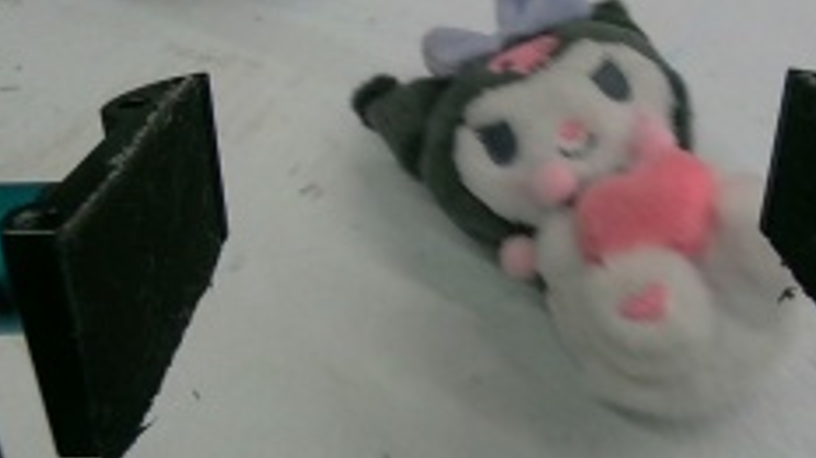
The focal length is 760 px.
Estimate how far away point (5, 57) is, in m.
0.318
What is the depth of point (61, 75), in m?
0.301
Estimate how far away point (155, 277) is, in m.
0.087
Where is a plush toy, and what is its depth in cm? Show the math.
Location: (541, 134)
Edge pixels: (465, 31), (761, 377)
Span in the image = √((761 − 465)² + (377 − 31)²) = 455 px
True span ≈ 10.7 cm
Distance = focal length × true span / span in the image = 760 × 10.7 / 455 = 17.9 cm
